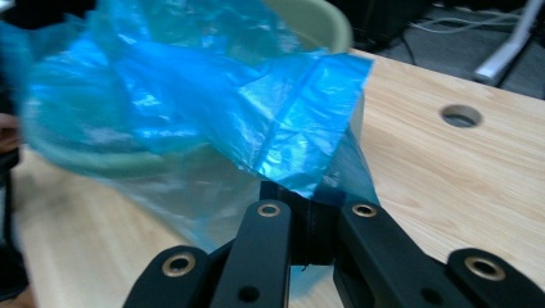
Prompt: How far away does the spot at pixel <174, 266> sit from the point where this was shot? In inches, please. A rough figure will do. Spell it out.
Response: two inches

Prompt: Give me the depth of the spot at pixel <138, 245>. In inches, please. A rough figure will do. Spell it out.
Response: thirteen inches

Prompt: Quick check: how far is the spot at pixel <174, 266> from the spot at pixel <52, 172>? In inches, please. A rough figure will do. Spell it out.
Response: twenty inches

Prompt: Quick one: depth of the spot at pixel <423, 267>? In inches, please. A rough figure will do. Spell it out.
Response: two inches

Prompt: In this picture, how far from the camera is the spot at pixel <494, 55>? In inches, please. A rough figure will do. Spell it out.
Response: fifty-five inches

